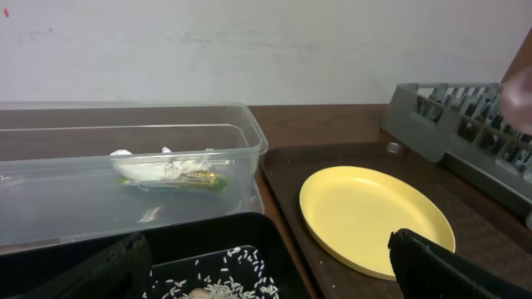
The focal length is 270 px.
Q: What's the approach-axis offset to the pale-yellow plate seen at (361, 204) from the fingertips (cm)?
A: 22.8 cm
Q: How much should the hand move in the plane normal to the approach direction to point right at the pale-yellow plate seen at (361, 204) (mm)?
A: right by 127 mm, then down by 157 mm
